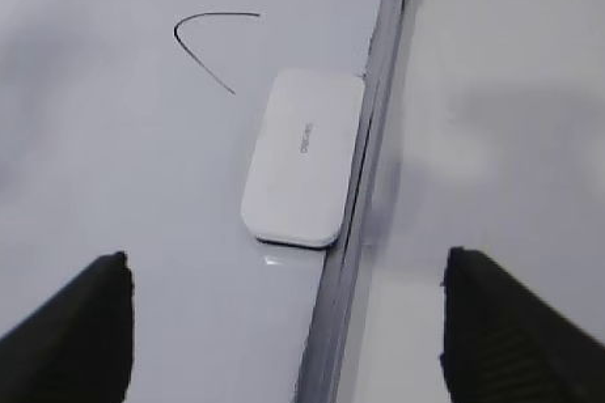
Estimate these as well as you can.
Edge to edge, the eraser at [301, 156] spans 2.4 inches.
